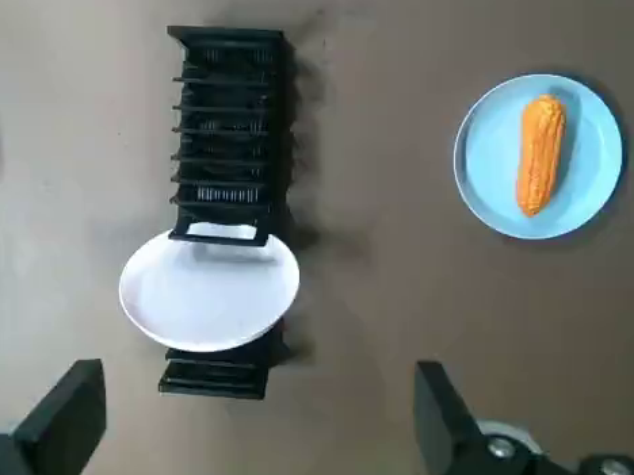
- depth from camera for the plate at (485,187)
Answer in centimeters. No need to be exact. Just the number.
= 61
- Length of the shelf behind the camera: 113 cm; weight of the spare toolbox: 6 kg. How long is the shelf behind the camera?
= 113 cm long
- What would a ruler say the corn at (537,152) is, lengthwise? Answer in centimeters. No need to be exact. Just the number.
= 13
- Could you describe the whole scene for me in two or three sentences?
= A black slotted rack stands on a plain brownish-grey surface with a white plate resting in it. To the right, a light blue plate holds an orange-yellow ear of corn that looks like a toy. The dark fingers of a gripper are visible along the bottom edge.
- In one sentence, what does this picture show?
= It shows a view from above of a white plate in a black rack and a blue plate with an ear of corn on it, with a gripper's dark fingers at the bottom.
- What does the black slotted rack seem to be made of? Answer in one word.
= Plastic
